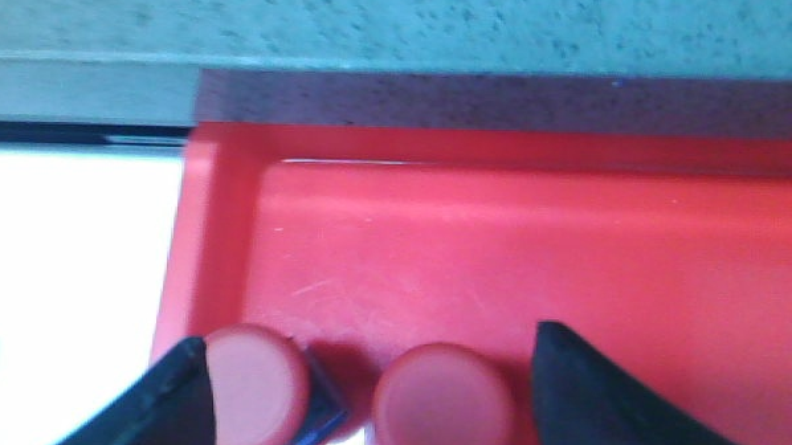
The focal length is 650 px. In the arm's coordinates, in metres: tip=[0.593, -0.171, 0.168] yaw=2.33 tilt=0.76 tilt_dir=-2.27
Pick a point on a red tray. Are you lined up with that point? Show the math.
Red tray: pixel (366, 243)
Spot straight below the gripper: (406, 414)
Offset right in the picture ≈ -0.018 m
Offset up in the picture ≈ 0.074 m
Picture right, in the arm's axes = (cos(yaw), sin(yaw)) = (cos(2.33), sin(2.33)) = (-0.688, 0.725)
Picture up, in the arm's axes = (-sin(yaw), cos(yaw)) = (-0.725, -0.688)
Move = offset right · picture right + offset up · picture up = -0.018 · (-0.688, 0.725) + 0.074 · (-0.725, -0.688) = (-0.041, -0.064) m
New position = tip + move = (0.593, -0.171) + (-0.041, -0.064) = (0.552, -0.235) m
Distance to move = √((-0.041)² + (-0.064)²) = 0.076 m
Lined up (within 0.02 m)? 0.076 ≥ 0.02, so no
